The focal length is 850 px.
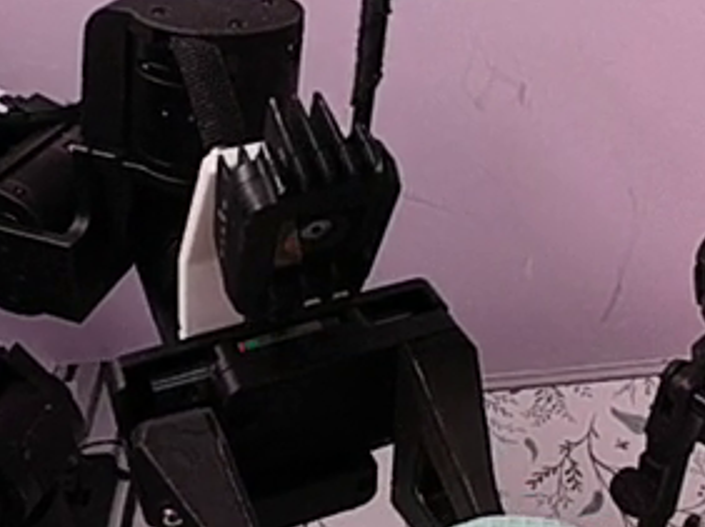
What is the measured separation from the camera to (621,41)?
22.24 inches

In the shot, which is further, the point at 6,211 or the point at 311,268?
the point at 6,211

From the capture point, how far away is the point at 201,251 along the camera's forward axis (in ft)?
0.71

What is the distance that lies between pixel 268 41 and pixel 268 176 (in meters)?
0.10

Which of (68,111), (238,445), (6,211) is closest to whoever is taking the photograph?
(238,445)

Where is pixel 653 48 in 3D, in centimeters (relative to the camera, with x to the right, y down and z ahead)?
(21.1, -15.6, 56.8)

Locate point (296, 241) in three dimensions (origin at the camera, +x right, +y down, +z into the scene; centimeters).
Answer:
(-1.2, -0.5, 18.8)

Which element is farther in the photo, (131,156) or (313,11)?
(313,11)

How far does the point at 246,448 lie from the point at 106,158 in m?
0.12

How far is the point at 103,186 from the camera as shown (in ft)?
0.97

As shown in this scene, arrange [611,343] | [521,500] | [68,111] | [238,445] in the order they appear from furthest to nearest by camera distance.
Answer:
[611,343]
[521,500]
[68,111]
[238,445]

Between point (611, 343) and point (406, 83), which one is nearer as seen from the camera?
point (406, 83)

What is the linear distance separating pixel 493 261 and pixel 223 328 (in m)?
0.44

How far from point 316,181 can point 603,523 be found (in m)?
0.40

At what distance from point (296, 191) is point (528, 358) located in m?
0.55

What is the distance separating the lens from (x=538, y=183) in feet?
2.03

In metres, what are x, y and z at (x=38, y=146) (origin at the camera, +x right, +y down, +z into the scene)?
(-0.124, -0.048, 0.321)

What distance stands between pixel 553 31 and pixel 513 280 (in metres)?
0.20

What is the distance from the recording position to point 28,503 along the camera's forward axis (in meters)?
0.41

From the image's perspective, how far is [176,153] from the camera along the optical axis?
0.26 m

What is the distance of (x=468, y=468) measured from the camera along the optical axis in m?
0.21

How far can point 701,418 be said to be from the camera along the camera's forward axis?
11.98 inches

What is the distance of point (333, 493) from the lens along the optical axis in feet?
0.83
